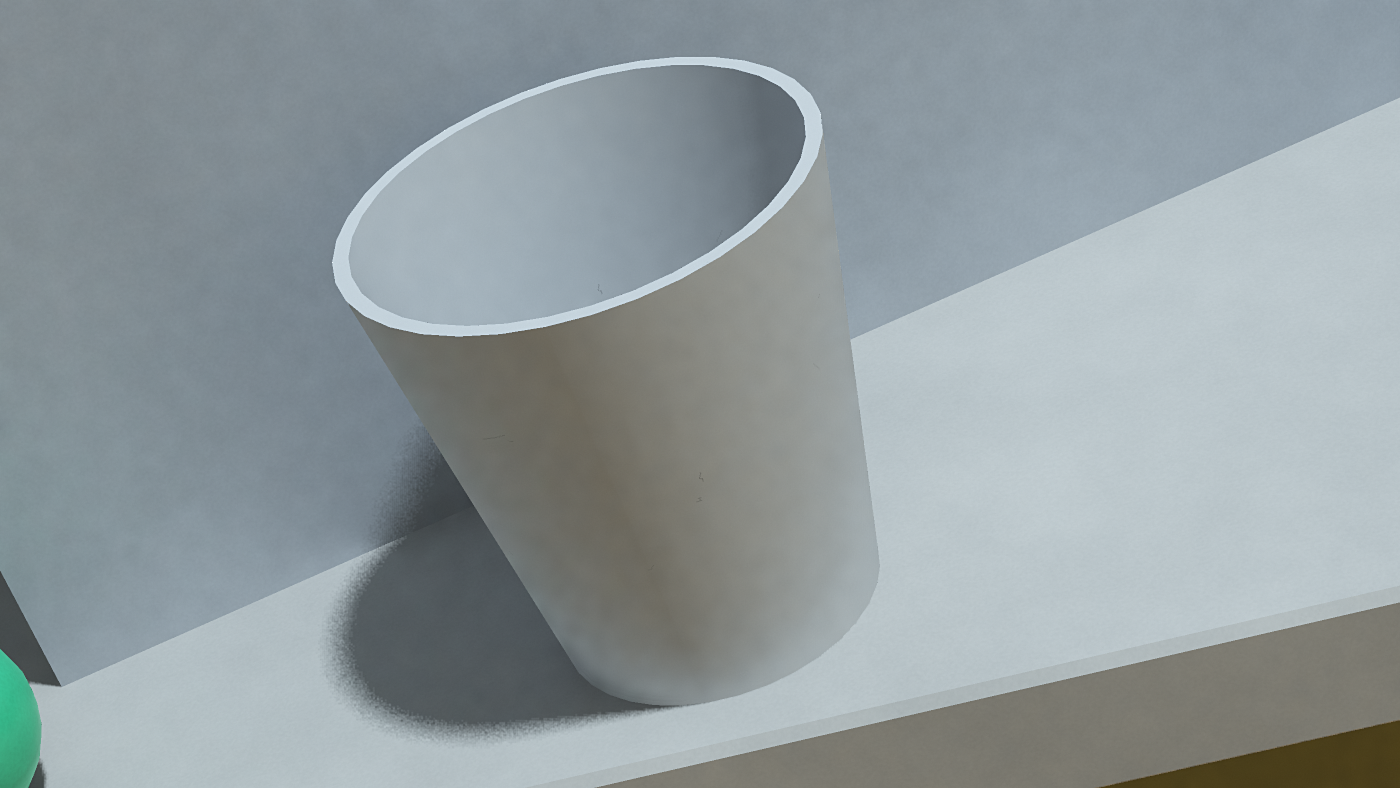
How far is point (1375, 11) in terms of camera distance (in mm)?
613

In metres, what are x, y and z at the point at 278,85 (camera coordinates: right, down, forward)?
(-0.080, -0.059, 0.541)

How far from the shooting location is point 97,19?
52.4cm

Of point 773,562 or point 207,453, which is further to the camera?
point 207,453

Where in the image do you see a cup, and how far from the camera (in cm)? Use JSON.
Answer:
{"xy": [653, 399], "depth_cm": 47.2}

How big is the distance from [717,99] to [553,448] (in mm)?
83

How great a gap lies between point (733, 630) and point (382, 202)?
0.330 ft

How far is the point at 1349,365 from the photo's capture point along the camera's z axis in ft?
1.80

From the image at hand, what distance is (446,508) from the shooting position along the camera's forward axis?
0.59m

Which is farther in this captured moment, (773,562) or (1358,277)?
(1358,277)

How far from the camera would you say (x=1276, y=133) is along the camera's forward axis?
619mm

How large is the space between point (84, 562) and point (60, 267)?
65 mm

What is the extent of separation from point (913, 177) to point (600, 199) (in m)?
0.08

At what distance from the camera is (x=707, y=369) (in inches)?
18.58

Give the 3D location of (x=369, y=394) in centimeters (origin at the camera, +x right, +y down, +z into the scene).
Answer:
(-6.7, 0.0, 57.7)

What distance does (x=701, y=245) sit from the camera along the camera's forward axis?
0.54m

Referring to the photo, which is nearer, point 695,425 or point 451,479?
point 695,425

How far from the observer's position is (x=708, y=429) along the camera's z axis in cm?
47.9
